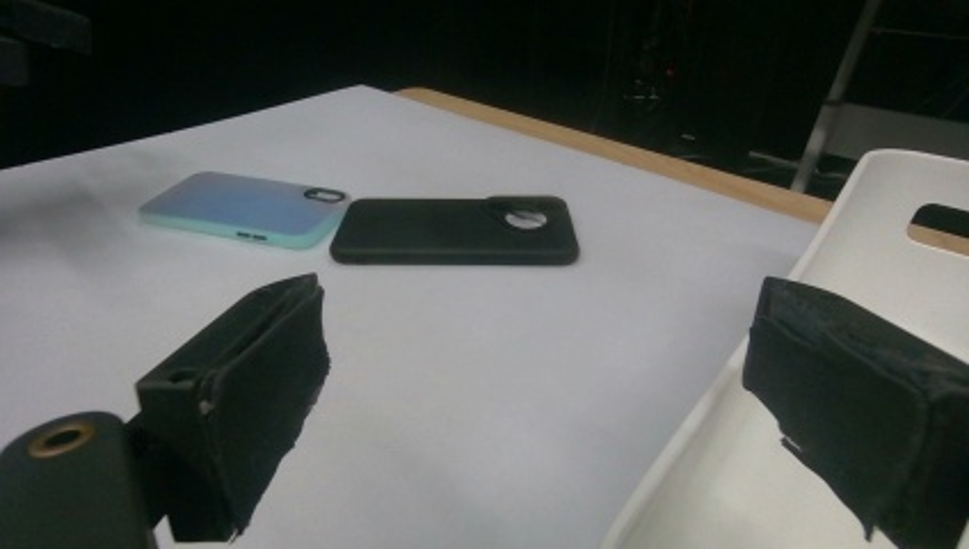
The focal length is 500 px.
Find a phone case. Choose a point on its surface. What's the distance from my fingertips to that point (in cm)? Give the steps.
Where the fingertips would meet: at (522, 311), depth ≈ 11.2 cm
Phone case: at (499, 229), depth ≈ 33.9 cm
Ahead = object depth - fingertip depth = 33.9 - 11.2 = 22.7 cm
Right of the fingertips ≈ 0.2 cm
Down from the fingertips ≈ -3.9 cm
Distance = √(ahead² + right² + down²) = √(22.7² + 0.2² + (-3.9)²) = 23.0 cm
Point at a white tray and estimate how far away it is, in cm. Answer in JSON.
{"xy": [727, 495], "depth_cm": 19.4}
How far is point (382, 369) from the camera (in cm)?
25.0
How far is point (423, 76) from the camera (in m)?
1.555
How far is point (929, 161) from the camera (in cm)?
22.7
